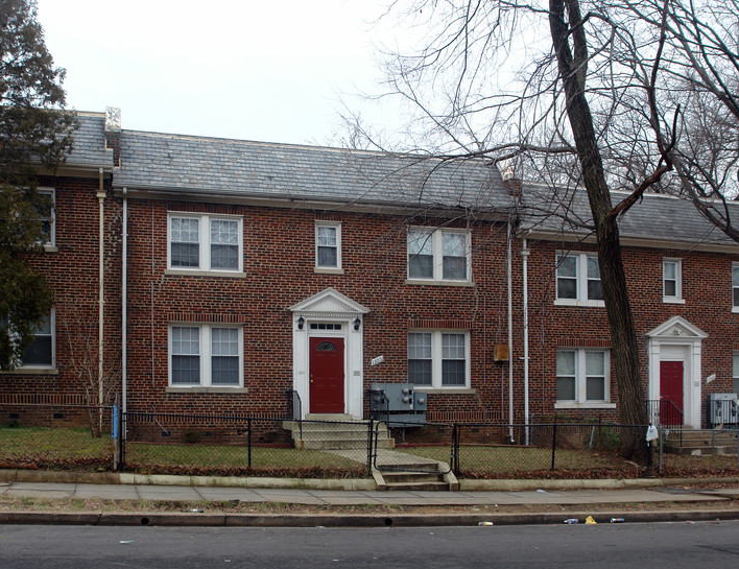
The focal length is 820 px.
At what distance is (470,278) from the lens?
22.2 meters

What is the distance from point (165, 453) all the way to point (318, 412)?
19.2ft

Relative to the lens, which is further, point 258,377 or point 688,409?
point 688,409

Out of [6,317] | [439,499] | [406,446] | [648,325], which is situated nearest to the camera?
[439,499]

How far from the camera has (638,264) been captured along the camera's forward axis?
24124 millimetres

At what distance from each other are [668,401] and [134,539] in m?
17.8

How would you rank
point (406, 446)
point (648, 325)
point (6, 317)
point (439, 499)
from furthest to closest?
point (648, 325) > point (406, 446) > point (6, 317) > point (439, 499)

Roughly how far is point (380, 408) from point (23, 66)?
11.3 m

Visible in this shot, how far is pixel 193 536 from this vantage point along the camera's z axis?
9.84 metres

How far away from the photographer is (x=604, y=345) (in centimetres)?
2370

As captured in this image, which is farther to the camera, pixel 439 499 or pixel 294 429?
pixel 294 429

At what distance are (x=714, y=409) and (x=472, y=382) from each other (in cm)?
774

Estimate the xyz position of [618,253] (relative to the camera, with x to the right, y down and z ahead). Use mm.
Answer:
(5158, -647, 17390)

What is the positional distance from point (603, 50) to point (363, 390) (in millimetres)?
9974

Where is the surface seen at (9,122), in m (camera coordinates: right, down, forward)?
(-7.52, -3.38, 16.89)

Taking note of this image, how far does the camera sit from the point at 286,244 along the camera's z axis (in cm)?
2043

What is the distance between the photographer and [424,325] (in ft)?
70.4

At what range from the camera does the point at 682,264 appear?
2484cm

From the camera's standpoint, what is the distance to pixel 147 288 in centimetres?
1921

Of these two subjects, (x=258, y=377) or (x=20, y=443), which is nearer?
(x=20, y=443)

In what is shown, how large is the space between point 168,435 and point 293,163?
7.61 metres

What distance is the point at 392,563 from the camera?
861 cm

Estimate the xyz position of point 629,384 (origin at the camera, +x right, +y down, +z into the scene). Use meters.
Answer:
(5.38, 2.08, 17.31)
